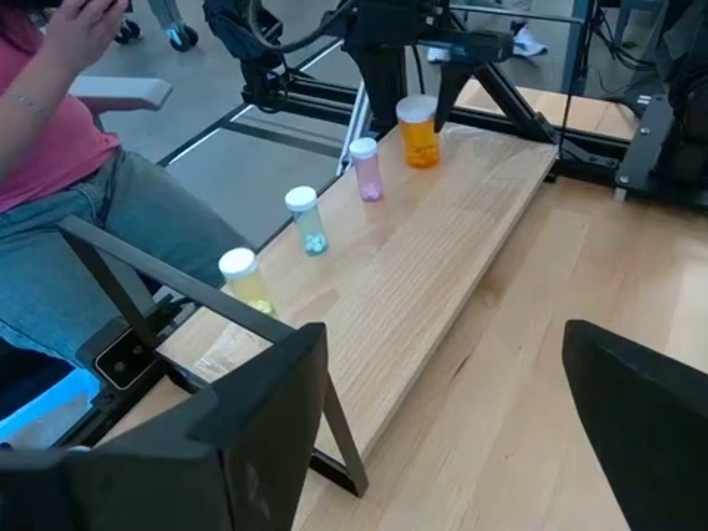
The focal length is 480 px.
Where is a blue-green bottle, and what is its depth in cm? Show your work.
Pixel: (304, 220)
Edge pixels: (297, 186), (315, 255)
Span in the image = √((315 − 297)² + (255 − 186)²) = 71 px
True span ≈ 6.7 cm
Distance = focal length × true span ÷ span in the image = 480 × 6.7 ÷ 71 = 45.3 cm
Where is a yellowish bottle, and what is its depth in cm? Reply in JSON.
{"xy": [238, 276], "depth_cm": 35.6}
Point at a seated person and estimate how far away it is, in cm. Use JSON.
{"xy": [43, 193], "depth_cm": 61.9}
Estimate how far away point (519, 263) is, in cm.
47.9
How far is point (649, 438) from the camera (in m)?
0.079
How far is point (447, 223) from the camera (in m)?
0.462
